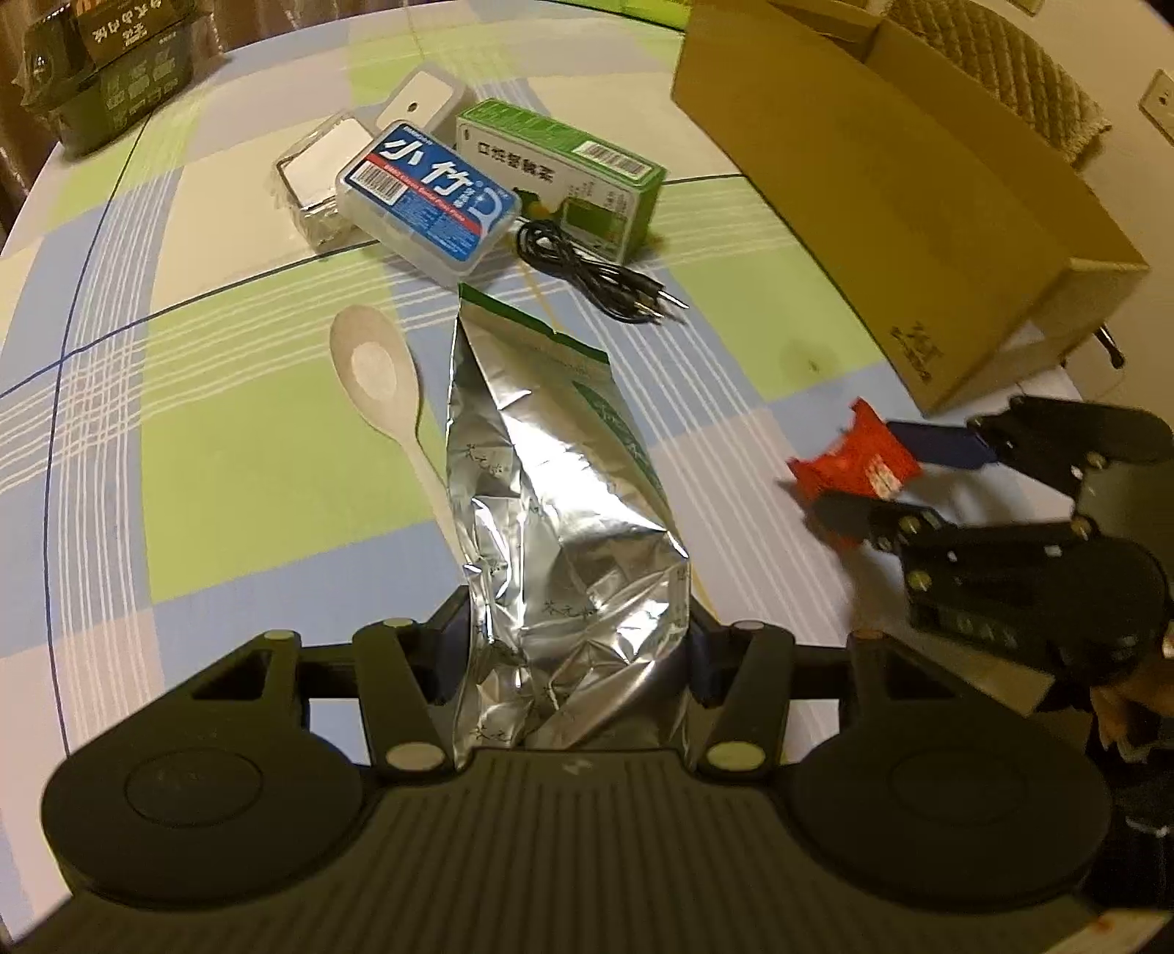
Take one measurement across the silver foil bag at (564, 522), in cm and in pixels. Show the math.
True size ≈ 5.9 cm
Edges: (457, 525), (672, 520)
Size in pixels = √((672 − 457)² + (525 − 520)²) = 215 px
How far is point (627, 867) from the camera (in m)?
0.044
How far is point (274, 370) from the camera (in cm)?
23.0
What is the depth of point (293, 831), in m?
0.043
